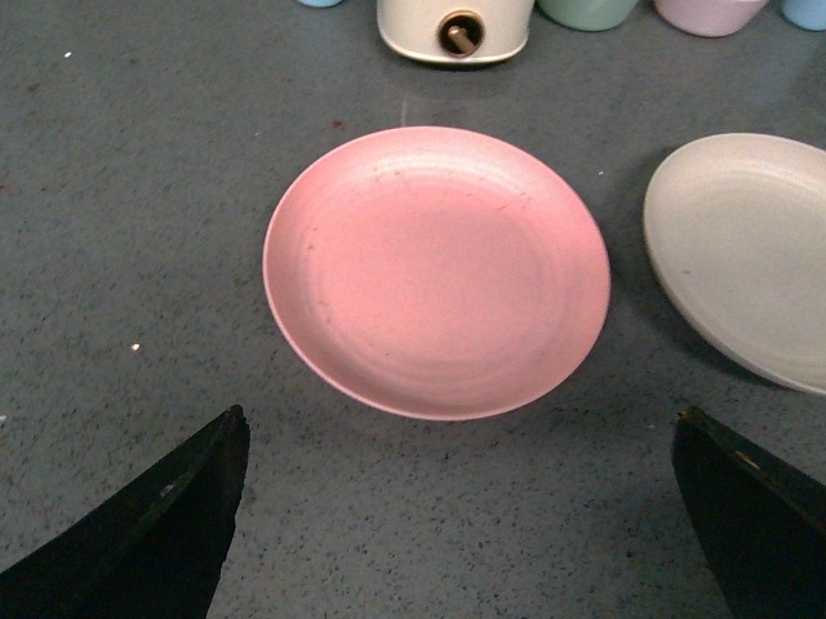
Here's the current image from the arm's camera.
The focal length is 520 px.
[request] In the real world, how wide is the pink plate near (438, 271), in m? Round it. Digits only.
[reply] 0.22
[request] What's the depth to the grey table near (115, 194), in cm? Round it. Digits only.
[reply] 37
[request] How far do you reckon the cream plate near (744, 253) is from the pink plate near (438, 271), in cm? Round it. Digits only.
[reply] 23
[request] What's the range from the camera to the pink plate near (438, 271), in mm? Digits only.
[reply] 357
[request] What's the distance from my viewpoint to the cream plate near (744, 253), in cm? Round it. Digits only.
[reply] 37
